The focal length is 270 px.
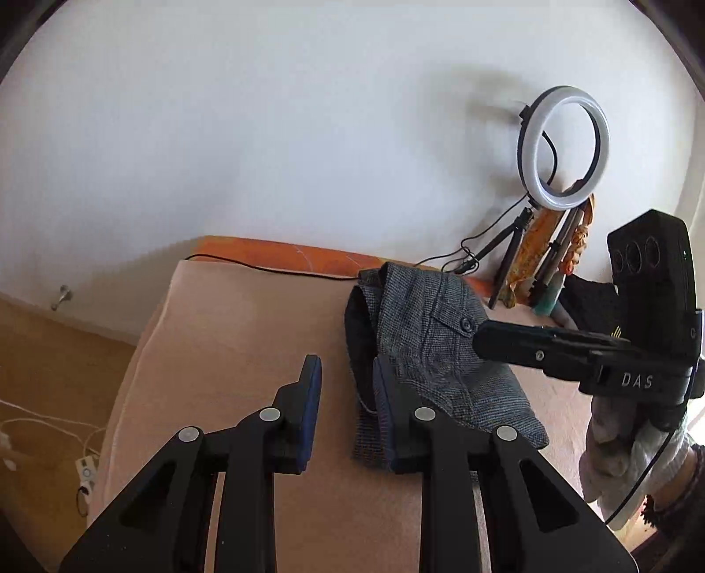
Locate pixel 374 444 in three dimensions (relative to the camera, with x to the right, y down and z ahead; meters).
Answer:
(0.021, 0.123, 0.193)

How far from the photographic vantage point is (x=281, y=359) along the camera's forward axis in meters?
0.263

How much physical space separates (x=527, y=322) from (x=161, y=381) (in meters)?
0.599

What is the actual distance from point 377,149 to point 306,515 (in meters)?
0.448

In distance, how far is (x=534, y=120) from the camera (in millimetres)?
271

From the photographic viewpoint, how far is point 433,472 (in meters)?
0.045

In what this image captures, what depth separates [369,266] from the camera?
0.463 m

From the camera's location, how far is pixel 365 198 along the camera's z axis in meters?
0.422

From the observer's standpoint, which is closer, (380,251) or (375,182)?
(375,182)

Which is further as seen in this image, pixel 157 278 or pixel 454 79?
pixel 157 278

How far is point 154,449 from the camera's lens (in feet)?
0.475

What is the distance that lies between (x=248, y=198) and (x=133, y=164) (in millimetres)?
224

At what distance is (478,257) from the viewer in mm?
498

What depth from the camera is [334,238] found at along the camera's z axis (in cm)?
46.2

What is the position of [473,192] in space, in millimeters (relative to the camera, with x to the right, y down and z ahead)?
(226, -180, 430)

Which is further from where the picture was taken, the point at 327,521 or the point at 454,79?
the point at 454,79

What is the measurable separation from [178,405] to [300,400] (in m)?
0.175

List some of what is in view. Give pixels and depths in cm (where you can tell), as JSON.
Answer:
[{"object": "black cable", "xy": [265, 269]}, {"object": "ring light", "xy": [566, 148]}, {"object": "peach-covered bed", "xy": [247, 335], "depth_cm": 27.3}, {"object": "grey houndstooth pants", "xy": [434, 353], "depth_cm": 27.6}]
